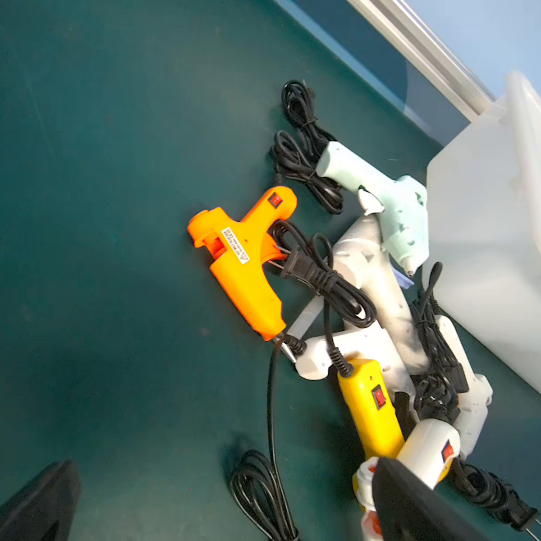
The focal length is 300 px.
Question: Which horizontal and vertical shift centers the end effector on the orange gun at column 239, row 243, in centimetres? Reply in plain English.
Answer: I'd say 0.7cm right and 1.7cm up.

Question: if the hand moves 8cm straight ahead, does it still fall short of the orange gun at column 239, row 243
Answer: Yes.

